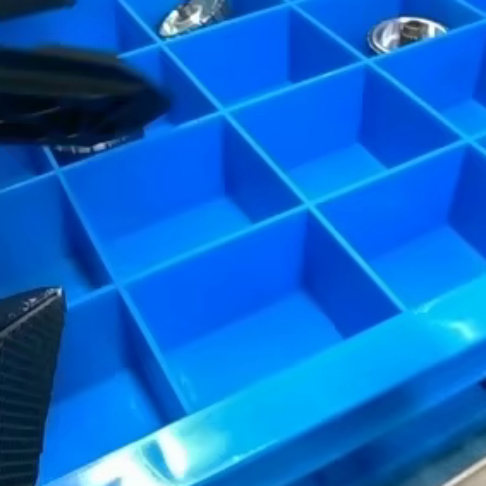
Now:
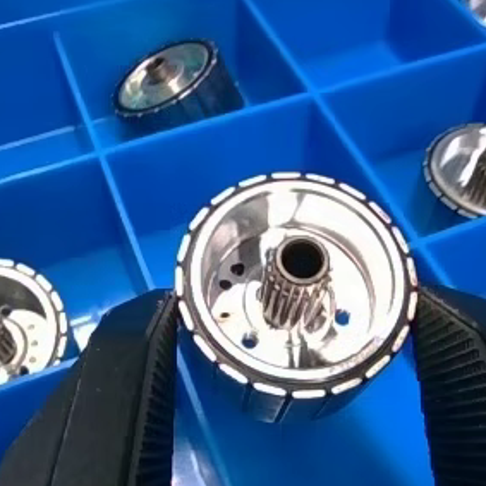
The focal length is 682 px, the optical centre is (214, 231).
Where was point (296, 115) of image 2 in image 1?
[280, 15]
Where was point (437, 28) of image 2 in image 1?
out of view
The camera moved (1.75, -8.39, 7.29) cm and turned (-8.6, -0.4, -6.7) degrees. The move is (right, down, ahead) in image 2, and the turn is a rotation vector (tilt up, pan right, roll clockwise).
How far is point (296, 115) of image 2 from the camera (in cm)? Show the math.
In image 1: (280, 15)
Lens distortion: small
Corrected for the turn = (280, 15) rotated by (8.6, 0.4, 6.7) degrees = (322, -94)
Parallax in y = -94 - 115 = -209 px
Pixels from centre = -94 - 231 = -325 px
Depth = (focal length · move down - pixels from centre · move ahead) / parallax = (682 · (-8.39) - (-325) · 7.29) / (-209) = (-5721.98 - (-2369.25)) / (-209) = -3352.73 / (-209) = 16.0 cm
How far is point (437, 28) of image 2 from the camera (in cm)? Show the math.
In image 1: out of view, so can't triangulate
Depth by eye ≈ 19.0 cm
